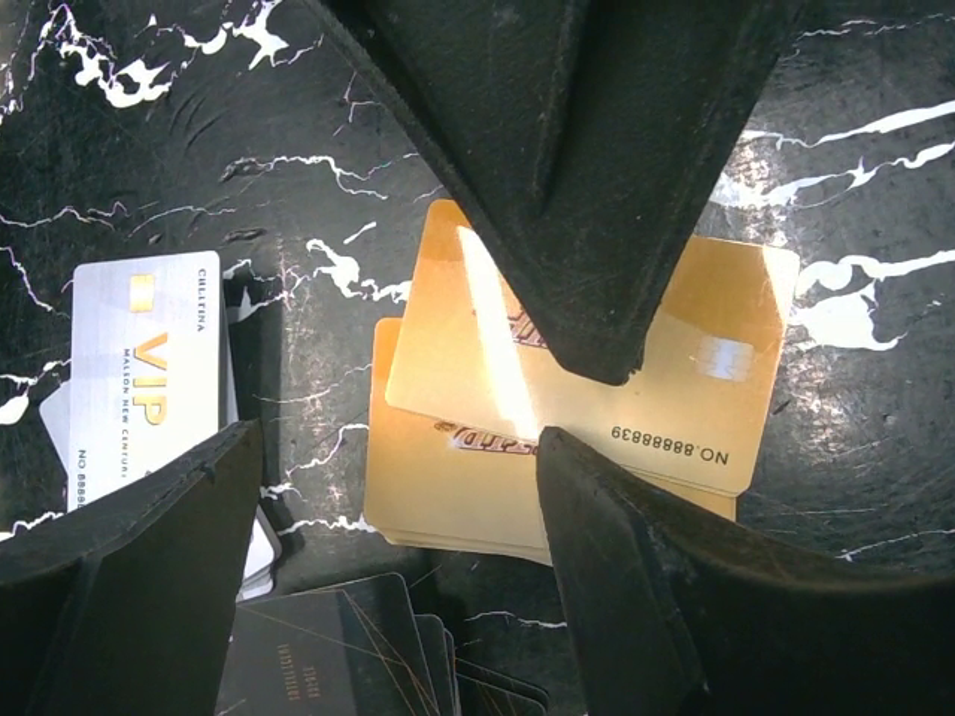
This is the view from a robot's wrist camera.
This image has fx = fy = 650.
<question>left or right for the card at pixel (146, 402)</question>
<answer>left</answer>
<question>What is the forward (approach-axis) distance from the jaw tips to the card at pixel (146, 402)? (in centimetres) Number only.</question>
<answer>3.0</answer>
